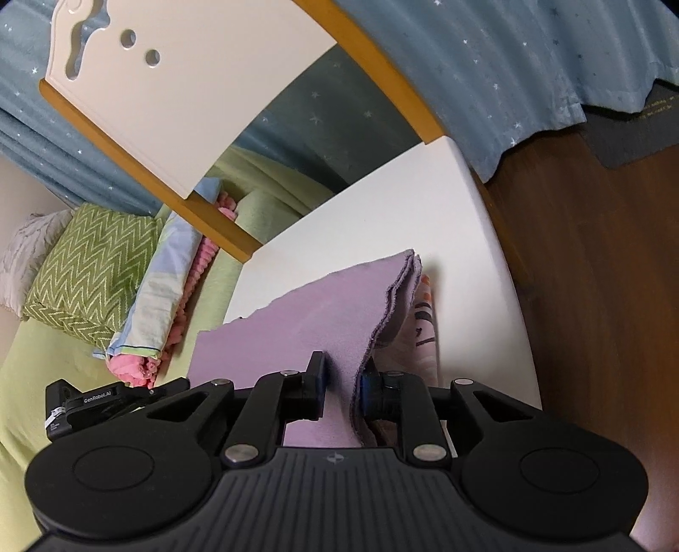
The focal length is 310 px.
the depth at the green zigzag pillow at [88, 271]?
64.5 centimetres
depth from camera for the rolled pink blanket at [178, 319]
59.5 centimetres
which one closer to camera, the point at [183, 150] or the seat at [424, 204]?
the seat at [424, 204]
Please determine whether the point at [564, 114] is closer to the camera than the point at [370, 58].
no
